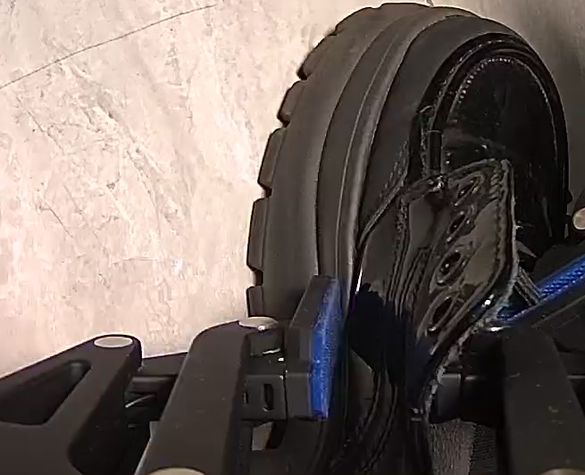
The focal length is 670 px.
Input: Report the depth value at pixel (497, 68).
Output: 0.186m.
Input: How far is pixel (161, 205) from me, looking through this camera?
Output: 0.179m.
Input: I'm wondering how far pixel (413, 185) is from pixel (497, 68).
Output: 0.054m.
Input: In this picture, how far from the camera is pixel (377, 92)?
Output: 0.180m.
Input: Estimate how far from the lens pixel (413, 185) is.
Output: 0.162m.
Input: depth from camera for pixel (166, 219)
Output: 0.180m.
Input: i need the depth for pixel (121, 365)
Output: 0.092m.
